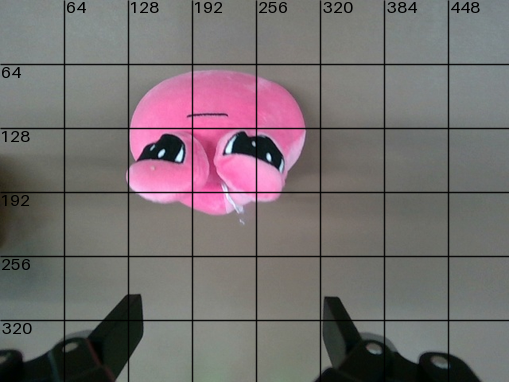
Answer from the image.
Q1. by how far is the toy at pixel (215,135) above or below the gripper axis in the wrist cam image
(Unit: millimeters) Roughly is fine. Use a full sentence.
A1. Relative to where the jaws point in the wrist view, the toy at pixel (215,135) is 95 millimetres up.

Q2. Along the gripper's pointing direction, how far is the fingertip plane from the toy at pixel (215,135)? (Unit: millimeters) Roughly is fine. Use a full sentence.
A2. To be level with the toy at pixel (215,135), the gripper must still advance 104 millimetres.

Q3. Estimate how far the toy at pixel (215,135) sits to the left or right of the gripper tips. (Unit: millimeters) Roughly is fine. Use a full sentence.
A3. Relative to the jaws, the side-to-side position of the toy at pixel (215,135) is 22 millimetres to the left.

